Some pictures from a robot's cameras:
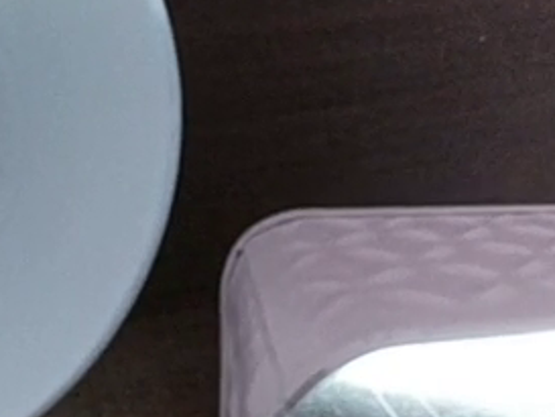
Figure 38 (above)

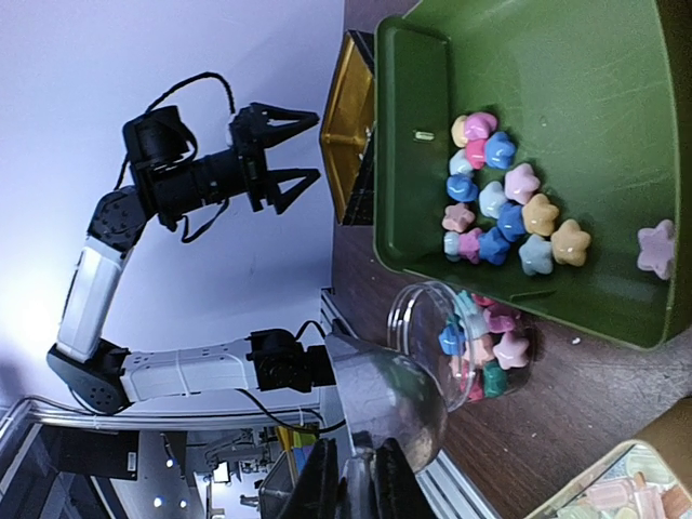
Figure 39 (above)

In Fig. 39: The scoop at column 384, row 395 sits 109 mm from the camera.
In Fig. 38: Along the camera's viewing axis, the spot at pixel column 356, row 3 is 188 mm out.
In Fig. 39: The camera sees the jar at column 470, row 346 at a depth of 219 mm.
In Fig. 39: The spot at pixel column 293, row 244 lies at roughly 691 mm from the camera.
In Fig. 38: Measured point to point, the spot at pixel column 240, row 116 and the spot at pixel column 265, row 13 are 30 mm apart.
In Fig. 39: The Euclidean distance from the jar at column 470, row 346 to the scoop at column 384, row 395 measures 129 mm.
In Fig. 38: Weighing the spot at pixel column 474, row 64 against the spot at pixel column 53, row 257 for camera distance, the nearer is the spot at pixel column 53, row 257.
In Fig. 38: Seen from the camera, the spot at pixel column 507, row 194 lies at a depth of 204 mm.
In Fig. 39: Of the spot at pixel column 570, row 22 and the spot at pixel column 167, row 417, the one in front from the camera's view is the spot at pixel column 570, row 22.
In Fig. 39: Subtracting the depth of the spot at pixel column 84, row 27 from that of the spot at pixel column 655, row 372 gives -346 mm.
